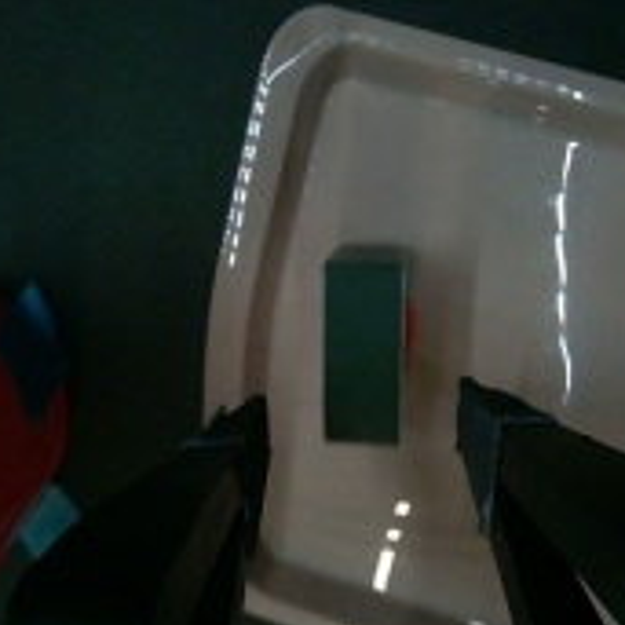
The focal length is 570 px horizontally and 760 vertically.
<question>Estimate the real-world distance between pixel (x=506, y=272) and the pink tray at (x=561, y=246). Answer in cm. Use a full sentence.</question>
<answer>Between pixel (x=506, y=272) and the pink tray at (x=561, y=246), the distance is 1.9 centimetres.</answer>
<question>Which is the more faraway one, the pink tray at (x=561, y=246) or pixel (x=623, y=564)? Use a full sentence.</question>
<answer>Of the pink tray at (x=561, y=246) and pixel (x=623, y=564), the one with the larger depth is the pink tray at (x=561, y=246).</answer>
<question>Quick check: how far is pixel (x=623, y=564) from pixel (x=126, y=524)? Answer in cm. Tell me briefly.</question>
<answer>Between pixel (x=623, y=564) and pixel (x=126, y=524), the distance is 7.2 centimetres.</answer>
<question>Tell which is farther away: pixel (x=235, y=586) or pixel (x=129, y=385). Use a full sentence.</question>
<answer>Comparing pixel (x=129, y=385) and pixel (x=235, y=586), the more distant object is pixel (x=129, y=385).</answer>
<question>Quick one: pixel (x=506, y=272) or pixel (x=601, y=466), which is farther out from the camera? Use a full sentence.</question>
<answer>Ranking pixel (x=601, y=466) and pixel (x=506, y=272) by depth, the farther comes out as pixel (x=506, y=272).</answer>
